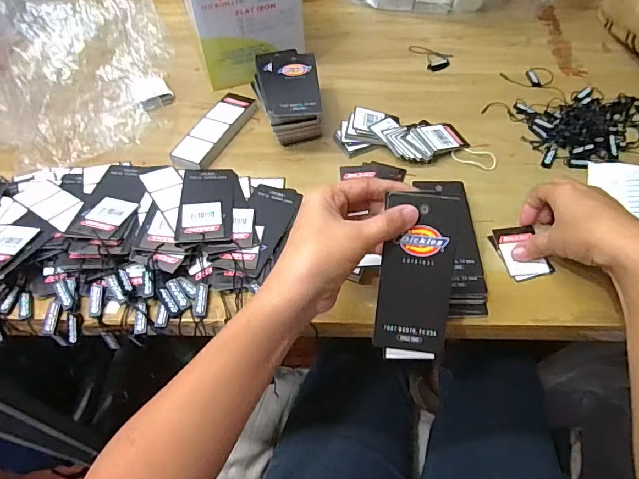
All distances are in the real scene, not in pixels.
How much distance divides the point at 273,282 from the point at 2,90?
0.491 meters

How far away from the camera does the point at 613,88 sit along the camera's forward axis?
52.7cm

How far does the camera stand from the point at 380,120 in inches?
18.85

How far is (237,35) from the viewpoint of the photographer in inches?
19.81

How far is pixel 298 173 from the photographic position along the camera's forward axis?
461 mm

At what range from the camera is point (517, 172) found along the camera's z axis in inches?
17.64

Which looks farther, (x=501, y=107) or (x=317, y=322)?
(x=501, y=107)

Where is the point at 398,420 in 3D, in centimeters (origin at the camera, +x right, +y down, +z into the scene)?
(9.2, 20.9, 50.4)

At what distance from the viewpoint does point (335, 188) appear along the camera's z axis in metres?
0.294

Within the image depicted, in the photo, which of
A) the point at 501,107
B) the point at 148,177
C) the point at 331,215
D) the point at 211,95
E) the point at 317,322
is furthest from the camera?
the point at 211,95

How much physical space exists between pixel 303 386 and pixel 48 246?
32.1 centimetres

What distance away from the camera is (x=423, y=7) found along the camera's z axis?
2.126 ft

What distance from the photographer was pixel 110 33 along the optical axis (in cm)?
48.3

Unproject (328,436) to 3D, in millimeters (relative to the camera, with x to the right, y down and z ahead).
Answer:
(9, 210, 466)

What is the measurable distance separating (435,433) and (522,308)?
0.250 metres

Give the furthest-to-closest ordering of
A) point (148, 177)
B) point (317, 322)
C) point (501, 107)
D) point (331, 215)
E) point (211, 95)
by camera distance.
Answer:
point (211, 95)
point (501, 107)
point (148, 177)
point (317, 322)
point (331, 215)

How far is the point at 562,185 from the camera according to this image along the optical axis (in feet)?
1.146

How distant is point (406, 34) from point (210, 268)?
0.453 m

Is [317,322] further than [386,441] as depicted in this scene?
No

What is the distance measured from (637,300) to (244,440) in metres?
0.405

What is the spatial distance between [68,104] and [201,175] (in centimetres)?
17.6

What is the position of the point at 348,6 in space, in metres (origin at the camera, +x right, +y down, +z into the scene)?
(0.045, -0.355, 0.668)
